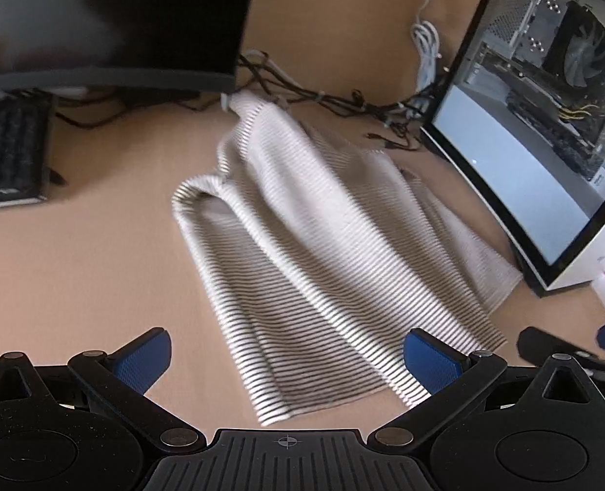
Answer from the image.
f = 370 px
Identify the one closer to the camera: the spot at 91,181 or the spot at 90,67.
The spot at 90,67.
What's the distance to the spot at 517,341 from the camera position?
Around 13 inches.
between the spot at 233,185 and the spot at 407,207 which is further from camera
The spot at 407,207.
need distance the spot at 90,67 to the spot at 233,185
Around 7 inches.
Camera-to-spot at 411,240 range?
Around 14 inches.
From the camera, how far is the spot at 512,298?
Around 15 inches.
